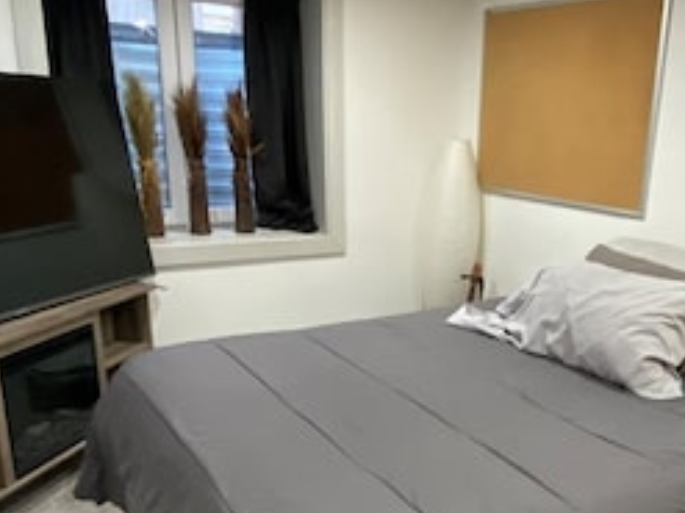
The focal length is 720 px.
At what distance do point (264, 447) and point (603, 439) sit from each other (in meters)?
0.79

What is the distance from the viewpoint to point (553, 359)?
2.21 metres

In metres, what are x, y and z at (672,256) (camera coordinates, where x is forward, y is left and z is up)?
(2.52, -1.23, 0.00)

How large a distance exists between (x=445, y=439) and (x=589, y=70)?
2127 mm

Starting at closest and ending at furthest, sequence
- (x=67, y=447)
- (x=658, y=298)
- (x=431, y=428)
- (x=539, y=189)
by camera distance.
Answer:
(x=431, y=428)
(x=658, y=298)
(x=67, y=447)
(x=539, y=189)

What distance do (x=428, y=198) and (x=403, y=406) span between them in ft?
7.12

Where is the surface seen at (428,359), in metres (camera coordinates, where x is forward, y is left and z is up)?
(2.22, -0.28, -0.32)

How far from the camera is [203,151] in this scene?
12.1ft

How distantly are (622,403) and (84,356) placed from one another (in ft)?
6.70

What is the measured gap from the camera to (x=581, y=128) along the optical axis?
321 cm

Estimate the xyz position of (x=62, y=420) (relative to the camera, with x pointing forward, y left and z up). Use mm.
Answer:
(2870, 1002, -619)

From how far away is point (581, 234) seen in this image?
3.28 m

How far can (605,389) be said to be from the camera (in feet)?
6.41

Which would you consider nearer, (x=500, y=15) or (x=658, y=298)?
(x=658, y=298)

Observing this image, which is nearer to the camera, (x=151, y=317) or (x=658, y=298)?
(x=658, y=298)

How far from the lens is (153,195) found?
11.6 feet

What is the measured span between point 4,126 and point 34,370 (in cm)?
87

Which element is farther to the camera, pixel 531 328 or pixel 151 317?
pixel 151 317

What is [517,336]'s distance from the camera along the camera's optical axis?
7.85ft

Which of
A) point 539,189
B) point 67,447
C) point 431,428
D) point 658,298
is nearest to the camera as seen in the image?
point 431,428

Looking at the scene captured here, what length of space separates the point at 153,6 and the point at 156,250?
1.15 metres

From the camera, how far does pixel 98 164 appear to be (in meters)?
3.17

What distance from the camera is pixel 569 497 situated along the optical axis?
4.45 ft
